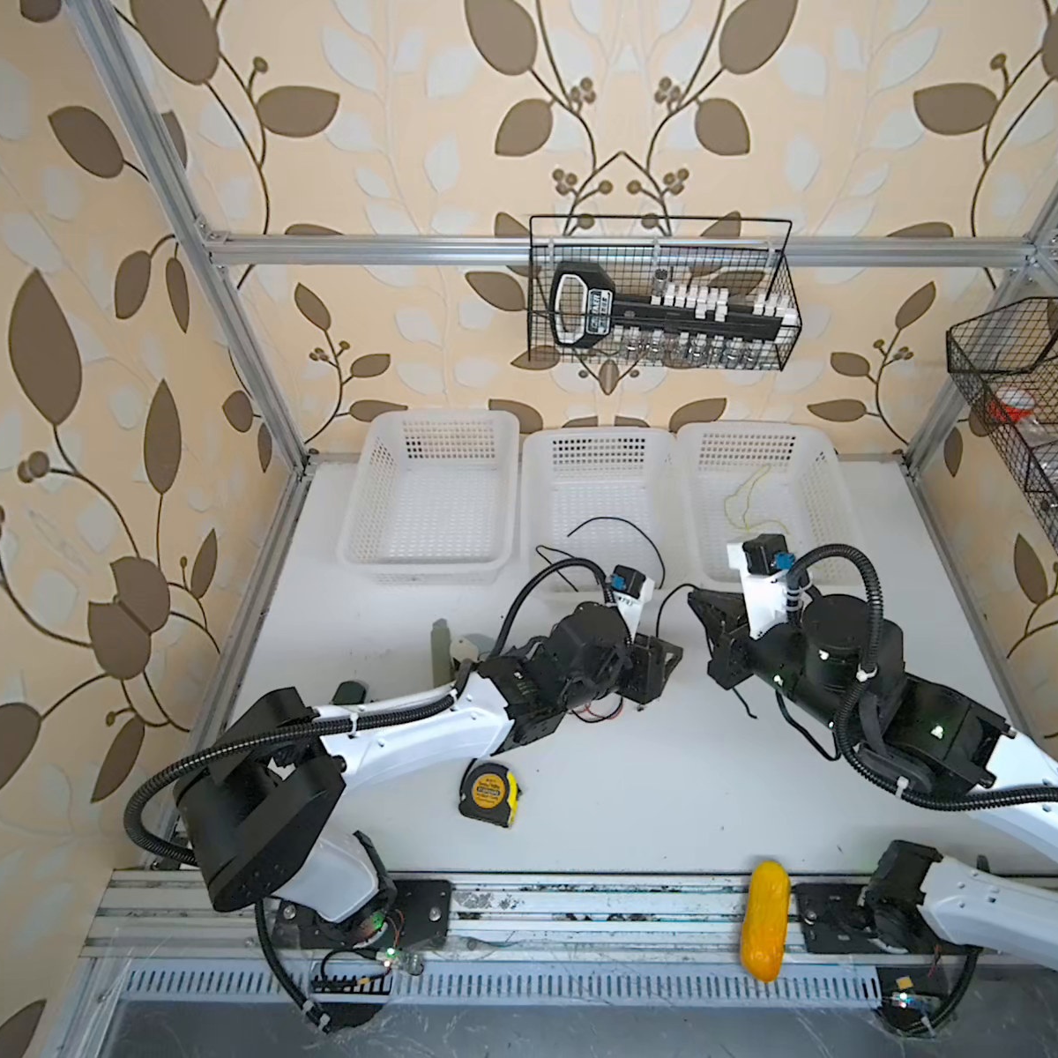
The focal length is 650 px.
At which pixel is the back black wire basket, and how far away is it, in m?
(605, 292), 0.834 m
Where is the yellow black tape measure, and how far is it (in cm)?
(490, 793), 81.3 cm
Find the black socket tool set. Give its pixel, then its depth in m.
(586, 309), 0.856 m
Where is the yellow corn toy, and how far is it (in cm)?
(767, 898), 73.4 cm
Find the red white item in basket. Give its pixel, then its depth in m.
(1014, 405), 0.815 m
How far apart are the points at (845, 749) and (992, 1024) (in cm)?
45.1
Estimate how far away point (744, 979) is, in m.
0.72
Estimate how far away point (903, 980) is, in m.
0.72
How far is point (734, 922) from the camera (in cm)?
76.2
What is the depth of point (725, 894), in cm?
77.4
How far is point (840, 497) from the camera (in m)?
1.04
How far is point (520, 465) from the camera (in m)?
1.08
